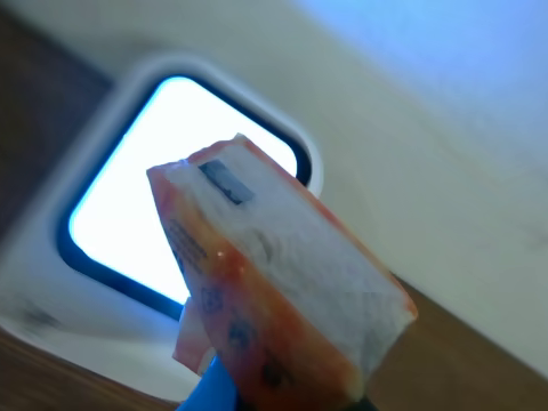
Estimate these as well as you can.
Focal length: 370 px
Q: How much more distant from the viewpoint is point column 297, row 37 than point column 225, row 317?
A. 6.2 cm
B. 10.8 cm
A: B
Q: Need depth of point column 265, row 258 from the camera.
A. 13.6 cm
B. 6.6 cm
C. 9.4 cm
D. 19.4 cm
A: B
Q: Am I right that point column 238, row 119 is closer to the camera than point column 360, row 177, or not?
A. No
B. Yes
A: B
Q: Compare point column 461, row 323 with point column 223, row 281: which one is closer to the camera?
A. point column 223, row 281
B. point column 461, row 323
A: A
